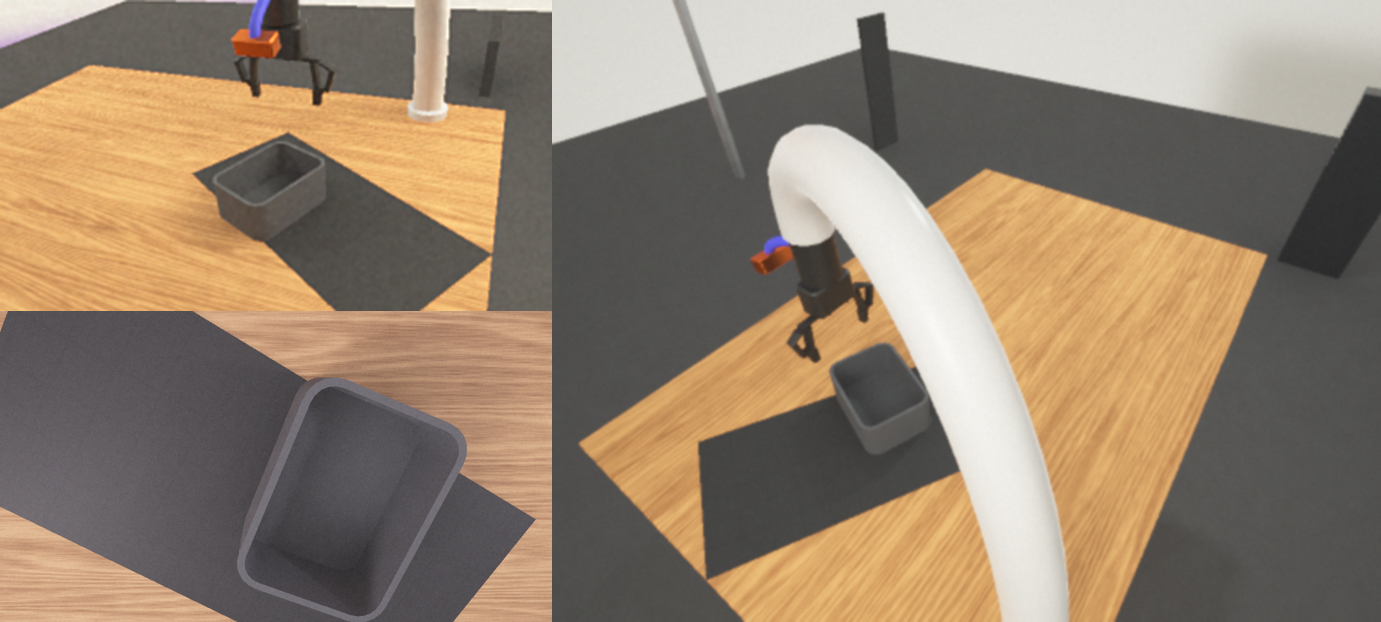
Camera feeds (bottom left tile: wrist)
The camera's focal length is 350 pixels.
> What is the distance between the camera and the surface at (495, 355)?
31.8 cm
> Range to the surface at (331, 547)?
35.8 cm
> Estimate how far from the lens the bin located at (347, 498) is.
34.5 cm
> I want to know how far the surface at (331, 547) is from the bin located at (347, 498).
5.3 cm
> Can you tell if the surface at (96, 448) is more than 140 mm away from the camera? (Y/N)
Y
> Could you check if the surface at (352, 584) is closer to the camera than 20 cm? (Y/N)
N
